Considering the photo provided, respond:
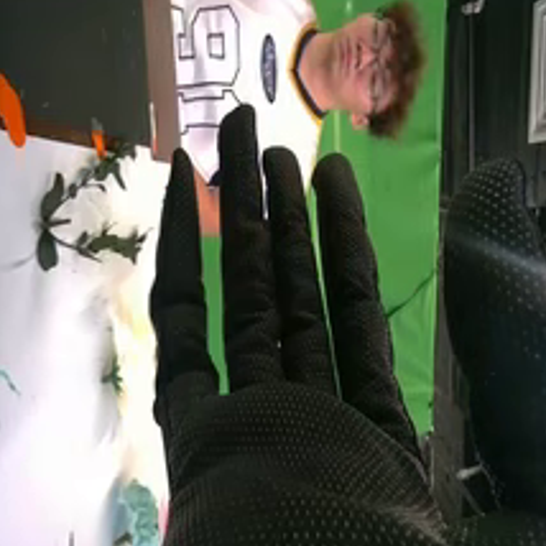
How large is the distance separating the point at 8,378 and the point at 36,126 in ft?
0.282

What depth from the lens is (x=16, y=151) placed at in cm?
16.1

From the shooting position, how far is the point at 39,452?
166 millimetres

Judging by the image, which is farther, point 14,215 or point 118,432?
point 118,432

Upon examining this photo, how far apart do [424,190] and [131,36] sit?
5.109ft

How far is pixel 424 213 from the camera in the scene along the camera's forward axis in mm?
1534

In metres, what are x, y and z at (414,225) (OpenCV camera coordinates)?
(0.763, -0.143, 1.531)

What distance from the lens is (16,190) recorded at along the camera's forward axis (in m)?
0.160

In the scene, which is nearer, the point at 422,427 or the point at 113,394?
the point at 113,394

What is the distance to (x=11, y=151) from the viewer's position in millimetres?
158

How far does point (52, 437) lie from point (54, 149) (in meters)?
0.103

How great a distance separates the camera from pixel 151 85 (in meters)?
0.361

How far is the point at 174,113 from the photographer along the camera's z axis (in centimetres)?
45.5

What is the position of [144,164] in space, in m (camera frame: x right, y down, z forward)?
(-0.146, -0.069, 0.327)

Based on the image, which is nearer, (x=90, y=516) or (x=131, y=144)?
(x=90, y=516)

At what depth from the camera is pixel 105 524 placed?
0.223 metres

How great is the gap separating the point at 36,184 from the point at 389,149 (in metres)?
1.543

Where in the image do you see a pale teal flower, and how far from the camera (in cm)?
[141,516], 22.3 cm
